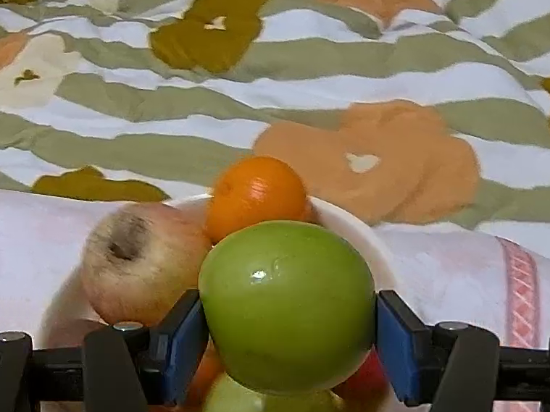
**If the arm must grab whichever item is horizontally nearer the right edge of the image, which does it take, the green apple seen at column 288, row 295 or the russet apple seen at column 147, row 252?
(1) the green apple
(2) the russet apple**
1

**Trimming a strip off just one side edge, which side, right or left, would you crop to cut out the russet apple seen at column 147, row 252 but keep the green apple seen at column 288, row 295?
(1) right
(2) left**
2

